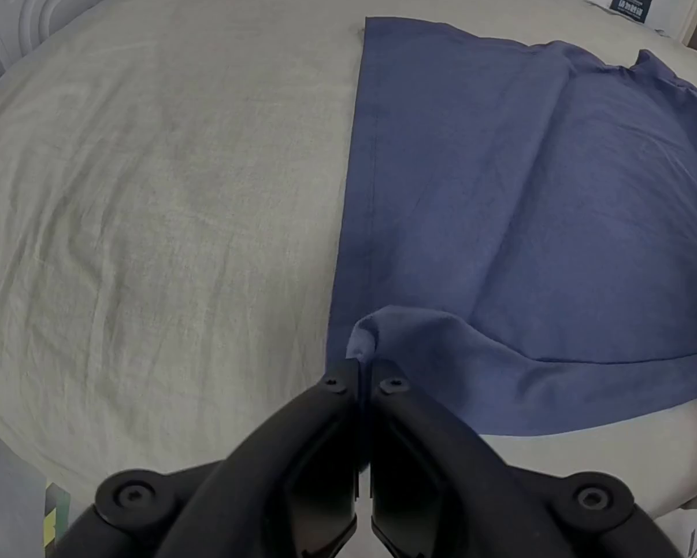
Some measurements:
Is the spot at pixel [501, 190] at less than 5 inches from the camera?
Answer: no
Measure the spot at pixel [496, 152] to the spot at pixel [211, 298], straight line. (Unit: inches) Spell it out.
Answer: nine inches
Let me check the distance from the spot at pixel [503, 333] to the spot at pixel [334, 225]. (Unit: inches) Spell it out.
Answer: five inches
